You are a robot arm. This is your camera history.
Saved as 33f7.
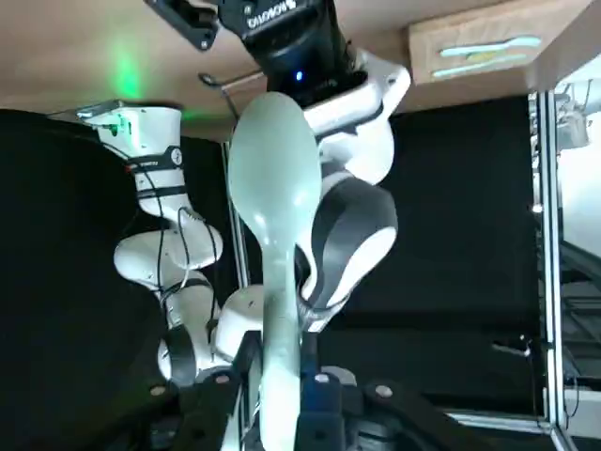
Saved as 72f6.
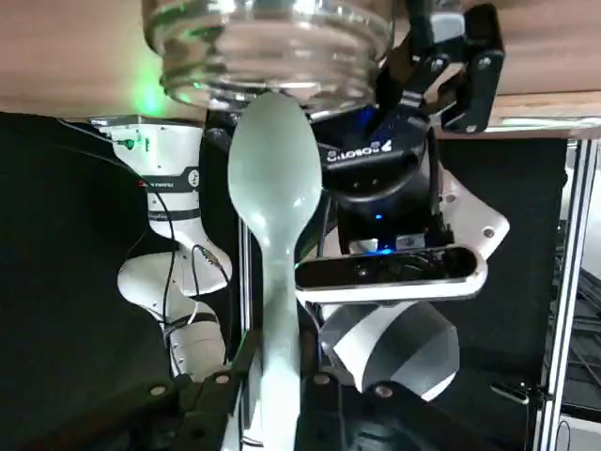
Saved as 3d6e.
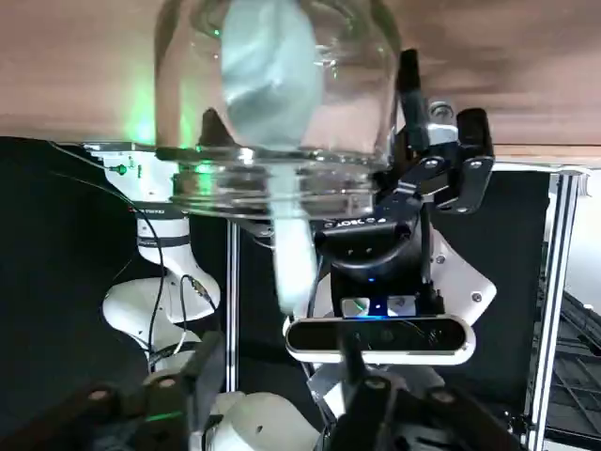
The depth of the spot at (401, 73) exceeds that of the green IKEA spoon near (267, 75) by 3.6 cm.
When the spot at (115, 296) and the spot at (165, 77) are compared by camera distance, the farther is the spot at (115, 296).
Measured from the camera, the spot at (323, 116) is 11.2 cm away.
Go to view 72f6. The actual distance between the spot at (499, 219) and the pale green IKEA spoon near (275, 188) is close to 19.3 cm.
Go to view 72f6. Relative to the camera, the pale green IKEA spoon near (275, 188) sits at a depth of 13.2 cm.
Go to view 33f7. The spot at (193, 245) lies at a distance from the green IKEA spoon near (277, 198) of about 73.4 cm.
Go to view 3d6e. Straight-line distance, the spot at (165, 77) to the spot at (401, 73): 8.5 cm.
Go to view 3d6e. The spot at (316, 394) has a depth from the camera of 33.7 cm.
